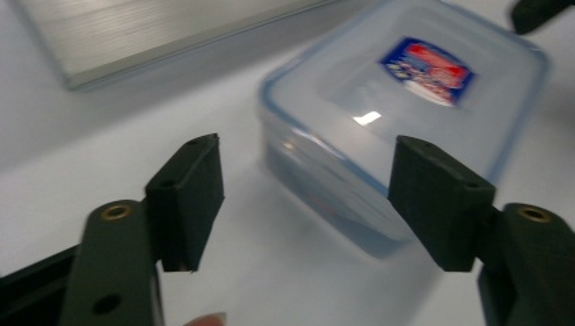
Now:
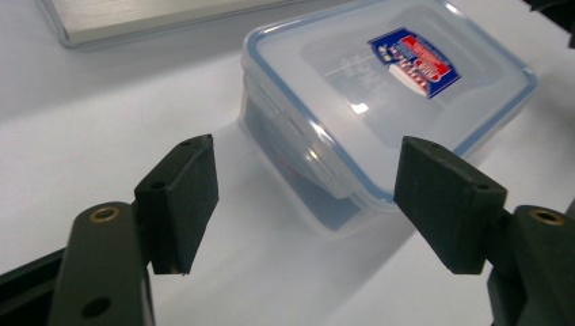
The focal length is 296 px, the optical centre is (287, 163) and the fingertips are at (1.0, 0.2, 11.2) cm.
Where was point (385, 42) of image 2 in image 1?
[391, 57]
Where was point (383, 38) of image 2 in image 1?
[389, 54]
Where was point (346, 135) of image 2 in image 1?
[362, 153]
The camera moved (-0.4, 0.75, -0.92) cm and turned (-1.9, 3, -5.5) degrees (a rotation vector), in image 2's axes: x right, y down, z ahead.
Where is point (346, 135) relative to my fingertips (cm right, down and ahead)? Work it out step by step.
In image 1: (362, 153)
Lens distortion: small
Corrected for the turn = (362, 153) rotated by (1.9, -3, 5.5) degrees = (347, 150)
Shift in y = 150 - 135 = 15 px
Pixels from centre = 150 - 163 = -13 px
Depth = (focal length * move down - pixels from centre * move ahead) / shift = (296 * 0.75 - (-13) * (-0.92)) / 15 = (222 - 11.96) / 15 = 210.04 / 15 = 14.0 cm
Right of the camera = (x - centre x) * depth / focal length = (346 - 287) * 14.0 / 296 = 2.8 cm
Down from the camera = (y - centre y) * depth / focal length = (135 - 163) * 14.0 / 296 = -1.3 cm
From the fingertips = (right, down, depth) - fingertips = (2.8, -1.3, 14.0) - (1.0, 0.2, 11.2) = (1.8, -1.5, 2.8) cm
Is that point where the fingertips would close? no
